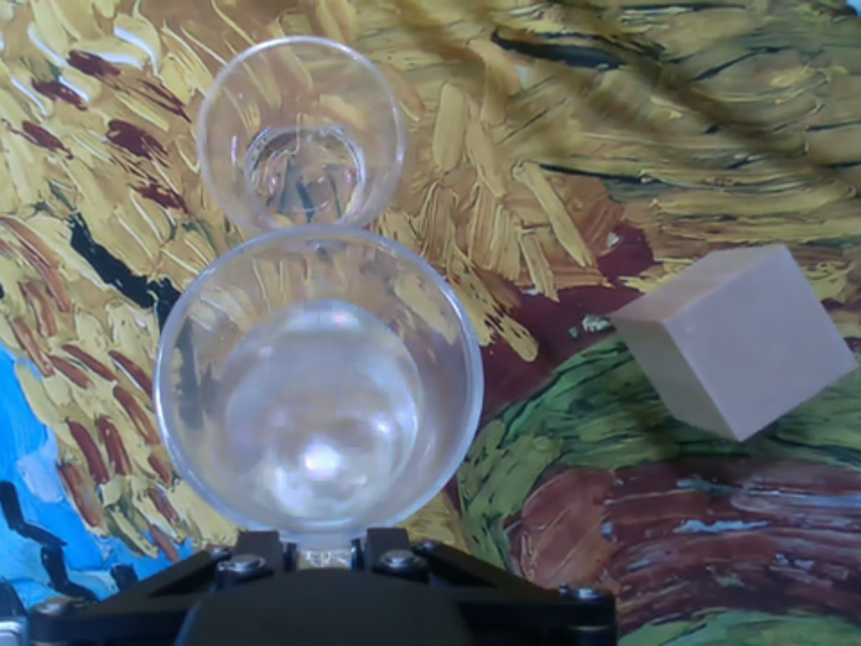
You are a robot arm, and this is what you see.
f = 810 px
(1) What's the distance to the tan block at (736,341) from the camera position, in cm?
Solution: 32.7 centimeters
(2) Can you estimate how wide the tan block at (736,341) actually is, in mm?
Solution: 79 millimeters
